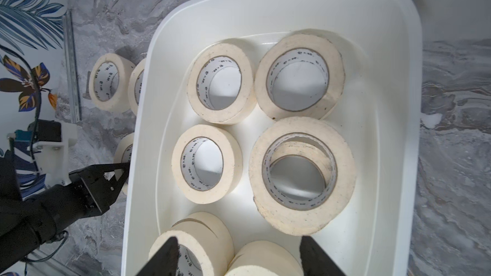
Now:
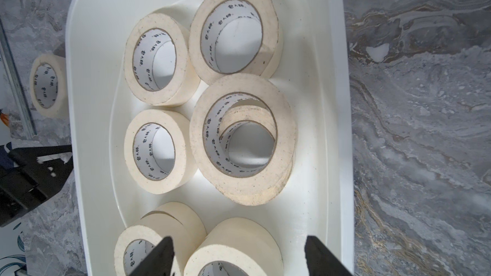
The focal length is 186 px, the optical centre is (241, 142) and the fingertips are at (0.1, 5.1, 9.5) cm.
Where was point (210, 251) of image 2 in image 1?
[250, 271]
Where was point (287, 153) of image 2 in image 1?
[344, 198]
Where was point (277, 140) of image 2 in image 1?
[336, 183]
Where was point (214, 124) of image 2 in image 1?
[270, 153]
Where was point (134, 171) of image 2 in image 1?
[178, 177]
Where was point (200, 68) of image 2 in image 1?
[262, 100]
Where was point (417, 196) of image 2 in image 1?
[452, 260]
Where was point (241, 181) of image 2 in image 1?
[293, 213]
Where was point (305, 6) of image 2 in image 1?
[368, 66]
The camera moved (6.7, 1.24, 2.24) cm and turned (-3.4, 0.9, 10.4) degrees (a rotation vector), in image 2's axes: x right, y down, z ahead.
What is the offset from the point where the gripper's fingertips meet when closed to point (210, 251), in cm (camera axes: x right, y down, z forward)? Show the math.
In image 1: (250, 271)
Lens distortion: small
Without the rotation = (250, 271) rotated by (3.4, -0.9, -10.4) degrees = (268, 252)
Parallax in x = 268 - 210 = 58 px
Pixels from centre = 268 - 241 = 27 px
Depth = (focal length * move right - pixels from centre * move ahead) / parallax = (186 * 6.7 - 27 * 2.24) / 58 = (1246.2 - 60.48) / 58 = 1185.72 / 58 = 20.4 cm
Right of the camera ~ -3.4 cm
Down from the camera ~ 11.2 cm
From the fingertips = (right, down, depth) - fingertips = (-3.4, 11.2, 20.4) - (0.1, 5.1, 9.5) = (-3.5, 6.1, 10.9) cm
Would closing now pinch that exact spot? no
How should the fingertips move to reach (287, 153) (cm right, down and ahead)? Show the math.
In image 1: (344, 198)
Lens distortion: small
Without the rotation = (344, 198) rotated by (3.4, -0.9, -10.4) degrees = (346, 167)
Parallax in x = 346 - 287 = 59 px
Pixels from centre = 346 - 241 = 105 px
Depth = (focal length * move right - pixels from centre * move ahead) / parallax = (186 * 6.7 - 105 * 2.24) / 59 = (1246.2 - 235.2) / 59 = 1011 / 59 = 17.1 cm
Right of the camera = (x - centre x) * depth / focal length = (287 - 241) * 17.1 / 186 = 4.2 cm
Down from the camera = (y - centre y) * depth / focal length = (153 - 142) * 17.1 / 186 = 1.0 cm
From the fingertips = (right, down, depth) - fingertips = (4.2, 1.0, 17.1) - (0.1, 5.1, 9.5) = (4.1, -4.1, 7.6) cm
Would closing now pinch that exact spot? no
